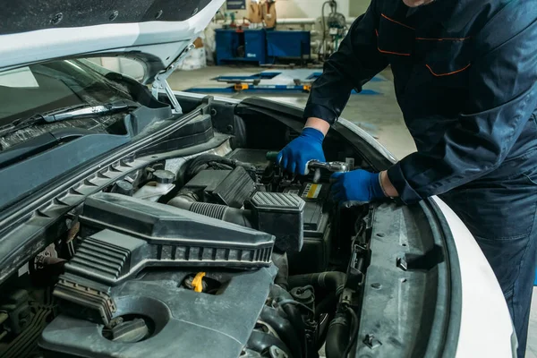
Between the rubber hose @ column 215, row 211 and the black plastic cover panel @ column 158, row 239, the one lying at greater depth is the rubber hose.
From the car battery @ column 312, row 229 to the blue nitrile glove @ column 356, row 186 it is 0.15 m.
